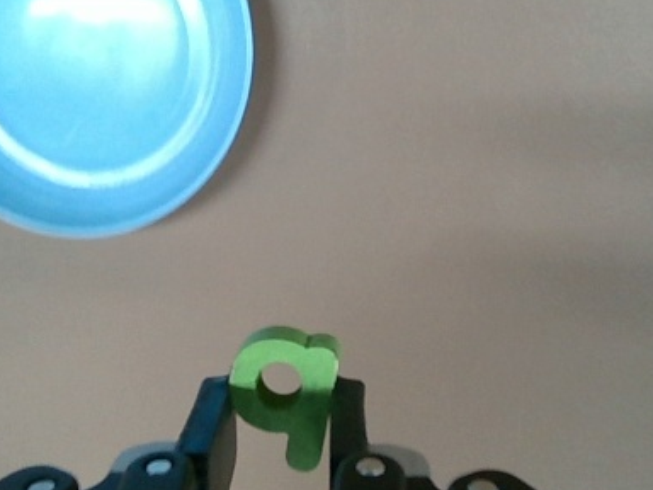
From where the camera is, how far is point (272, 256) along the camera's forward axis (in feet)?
1.225

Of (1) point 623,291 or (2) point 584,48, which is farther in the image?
(1) point 623,291

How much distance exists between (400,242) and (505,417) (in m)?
0.121

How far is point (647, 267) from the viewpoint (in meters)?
0.353

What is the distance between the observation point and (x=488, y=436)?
1.286ft

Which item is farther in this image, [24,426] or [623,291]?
[24,426]

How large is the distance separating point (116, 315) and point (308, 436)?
26.4 centimetres

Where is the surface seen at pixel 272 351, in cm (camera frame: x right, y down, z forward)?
(-1.2, 2.4, 15.6)

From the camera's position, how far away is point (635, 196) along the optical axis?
34.2 centimetres

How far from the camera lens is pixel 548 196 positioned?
347 millimetres

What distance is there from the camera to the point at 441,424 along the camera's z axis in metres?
0.393

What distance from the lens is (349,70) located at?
33.9cm

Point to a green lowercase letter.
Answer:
(283, 380)

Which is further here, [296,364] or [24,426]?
[24,426]

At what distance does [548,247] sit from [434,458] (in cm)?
14.3

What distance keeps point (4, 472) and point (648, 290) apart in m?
0.412

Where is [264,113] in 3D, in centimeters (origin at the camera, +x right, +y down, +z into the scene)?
(-3.3, -7.1, 35.0)

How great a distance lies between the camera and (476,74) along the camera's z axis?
333mm

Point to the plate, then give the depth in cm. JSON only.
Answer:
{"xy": [65, 34], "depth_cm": 34.6}
